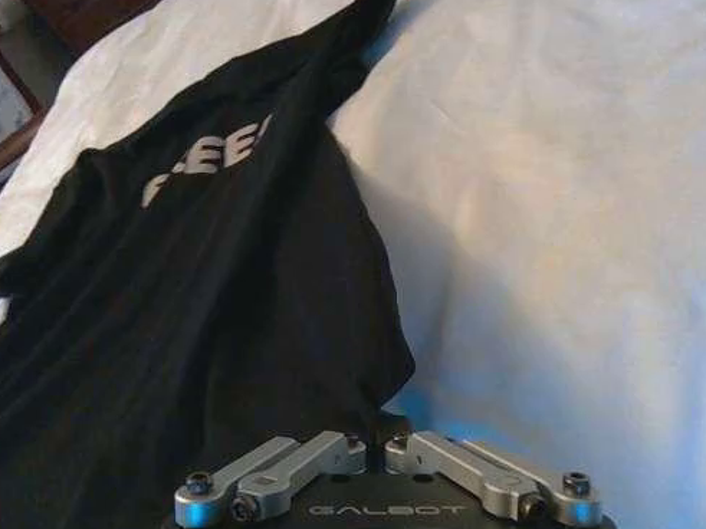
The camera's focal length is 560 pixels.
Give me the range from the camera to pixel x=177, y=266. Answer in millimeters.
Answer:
449mm.
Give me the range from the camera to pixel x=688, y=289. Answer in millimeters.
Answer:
233mm.
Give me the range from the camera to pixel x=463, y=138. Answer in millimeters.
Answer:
374mm.
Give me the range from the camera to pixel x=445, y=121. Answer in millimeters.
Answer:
396mm.
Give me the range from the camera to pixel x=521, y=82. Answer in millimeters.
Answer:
379mm.
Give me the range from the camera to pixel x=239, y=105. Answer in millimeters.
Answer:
599mm.
